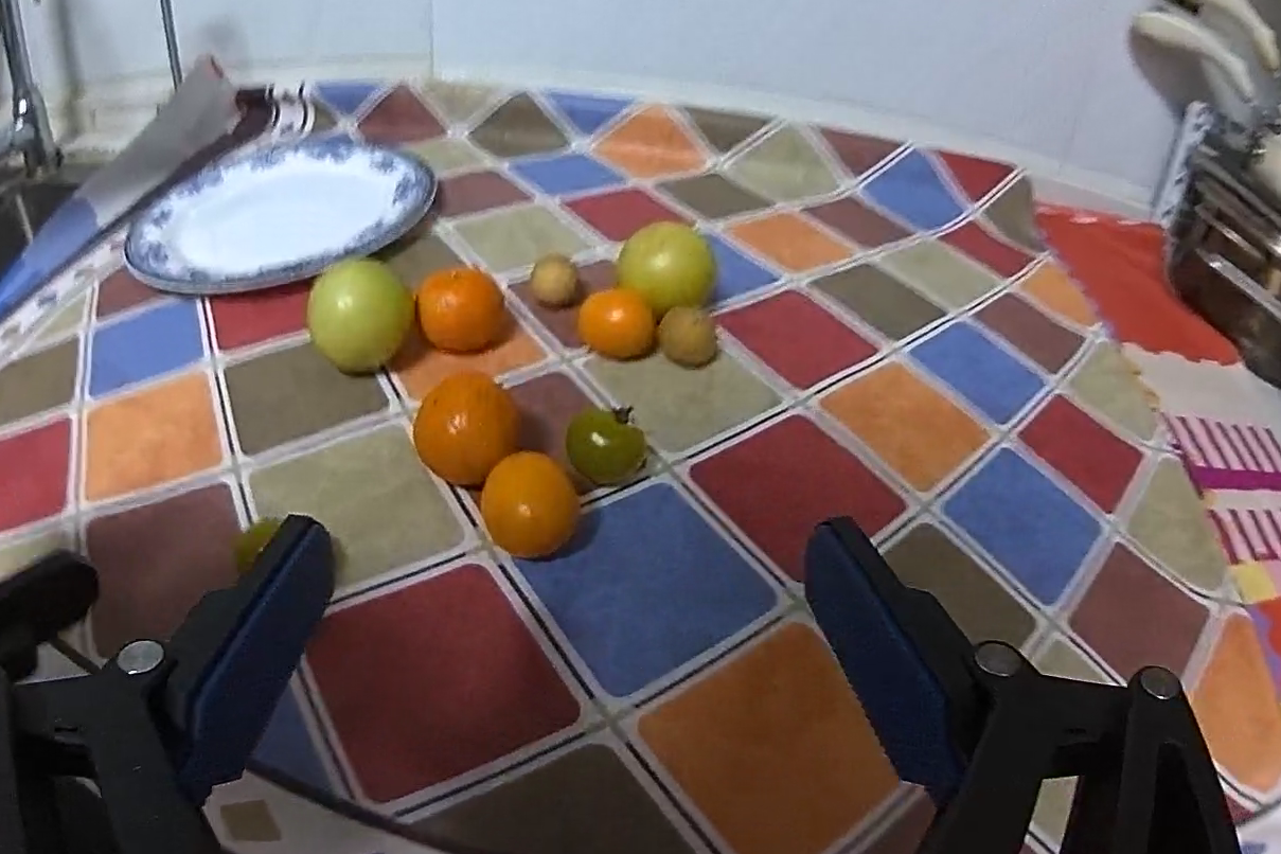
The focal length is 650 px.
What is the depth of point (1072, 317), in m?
0.348
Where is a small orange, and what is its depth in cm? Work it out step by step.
Position in the image: (617, 322)
Opposite edges: (575, 324), (656, 324)
Apparent span = 656 - 575 = 81 px
Actual span: about 3.7 cm
Depth = focal length * actual span / apparent span = 650 * 3.7 / 81 = 29.7 cm
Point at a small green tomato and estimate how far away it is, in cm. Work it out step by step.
Position in the image: (603, 446)
Opposite edges: (565, 447), (650, 447)
Apparent span = 650 - 565 = 85 px
Actual span: about 3.1 cm
Depth = focal length * actual span / apparent span = 650 * 3.1 / 85 = 23.7 cm
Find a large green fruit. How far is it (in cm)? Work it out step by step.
Position in the image: (359, 314)
Opposite edges: (321, 354), (399, 276)
Apparent span = sqrt((399 - 321)^2 + (354 - 276)^2) = 110 px
Actual span: about 4.9 cm
Depth = focal length * actual span / apparent span = 650 * 4.9 / 110 = 29.0 cm
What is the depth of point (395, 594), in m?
0.200
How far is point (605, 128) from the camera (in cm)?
50.9
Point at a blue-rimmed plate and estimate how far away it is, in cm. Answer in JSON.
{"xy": [283, 215], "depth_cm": 41.3}
